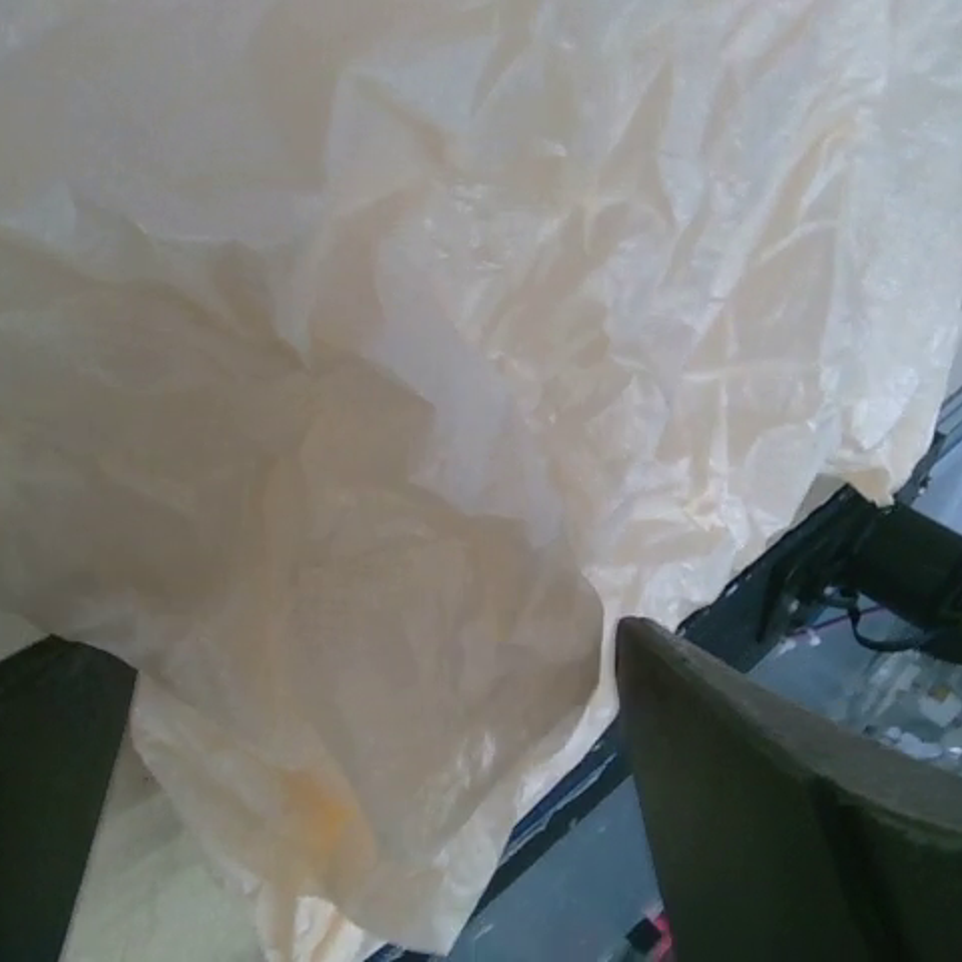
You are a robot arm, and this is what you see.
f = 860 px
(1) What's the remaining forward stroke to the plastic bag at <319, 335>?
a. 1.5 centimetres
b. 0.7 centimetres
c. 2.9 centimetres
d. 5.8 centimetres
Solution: c. 2.9 centimetres
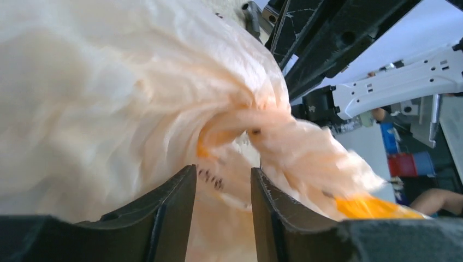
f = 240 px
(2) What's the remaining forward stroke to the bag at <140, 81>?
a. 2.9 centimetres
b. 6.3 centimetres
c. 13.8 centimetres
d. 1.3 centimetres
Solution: d. 1.3 centimetres
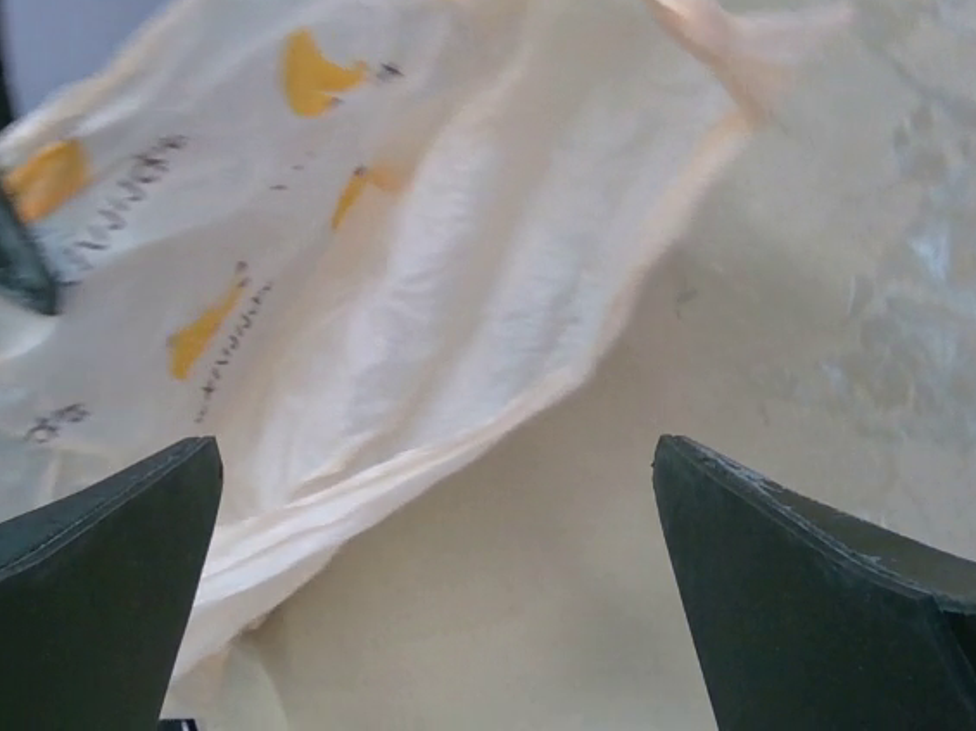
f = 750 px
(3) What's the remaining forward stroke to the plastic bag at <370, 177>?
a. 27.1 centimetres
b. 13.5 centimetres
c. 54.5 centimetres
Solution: b. 13.5 centimetres
